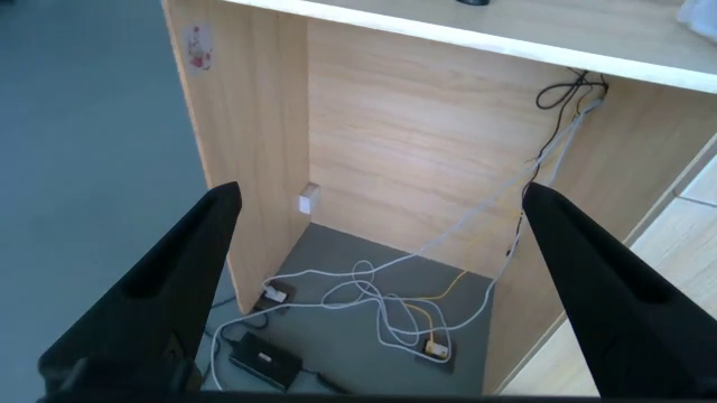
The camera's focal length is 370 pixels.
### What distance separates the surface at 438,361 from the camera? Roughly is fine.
approx. 106cm

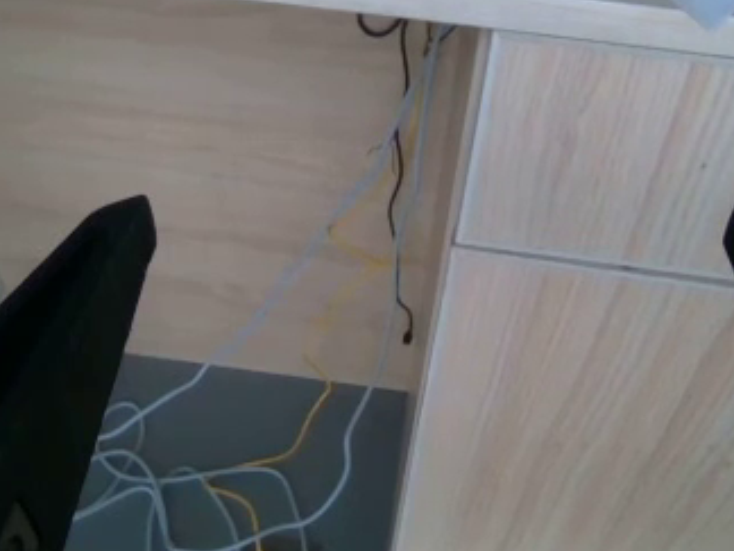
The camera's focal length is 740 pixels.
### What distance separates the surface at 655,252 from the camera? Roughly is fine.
approx. 35cm

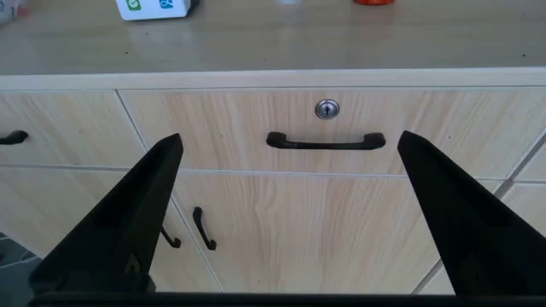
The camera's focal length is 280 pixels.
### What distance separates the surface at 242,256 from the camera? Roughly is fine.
approx. 43cm

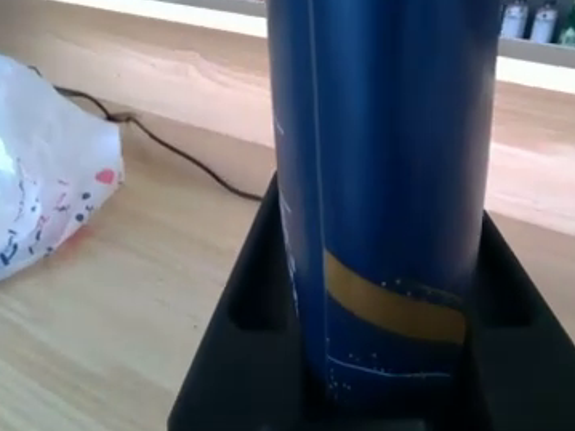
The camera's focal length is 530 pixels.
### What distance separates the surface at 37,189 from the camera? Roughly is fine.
approx. 42cm

